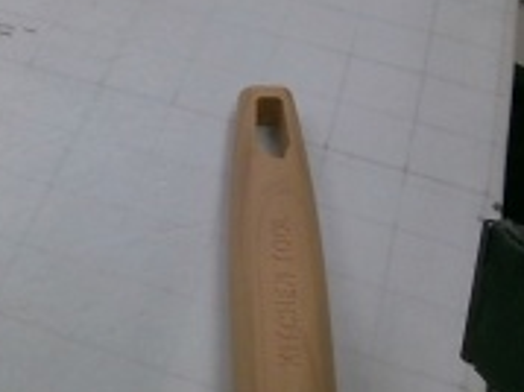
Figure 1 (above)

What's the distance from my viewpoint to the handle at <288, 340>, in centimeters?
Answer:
14.3 cm
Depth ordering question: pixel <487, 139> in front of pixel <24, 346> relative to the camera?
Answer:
no
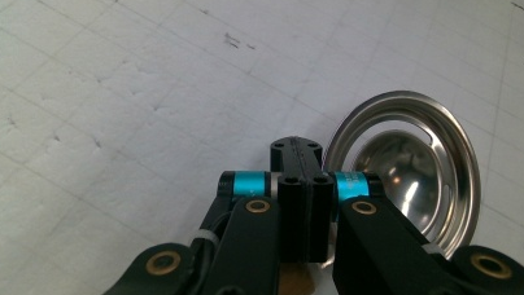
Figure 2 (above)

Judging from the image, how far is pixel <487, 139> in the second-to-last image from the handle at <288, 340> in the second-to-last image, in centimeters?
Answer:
10.2 cm
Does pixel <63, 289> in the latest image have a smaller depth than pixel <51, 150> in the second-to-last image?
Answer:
yes
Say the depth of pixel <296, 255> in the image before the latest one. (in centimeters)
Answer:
15.6 cm
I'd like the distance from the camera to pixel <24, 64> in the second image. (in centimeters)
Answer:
11.3 cm
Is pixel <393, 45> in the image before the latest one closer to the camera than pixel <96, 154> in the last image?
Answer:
no
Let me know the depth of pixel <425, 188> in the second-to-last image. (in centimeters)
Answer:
19.4 cm
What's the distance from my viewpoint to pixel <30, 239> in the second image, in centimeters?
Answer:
9.1 cm
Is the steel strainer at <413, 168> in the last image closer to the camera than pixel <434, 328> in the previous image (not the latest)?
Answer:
yes
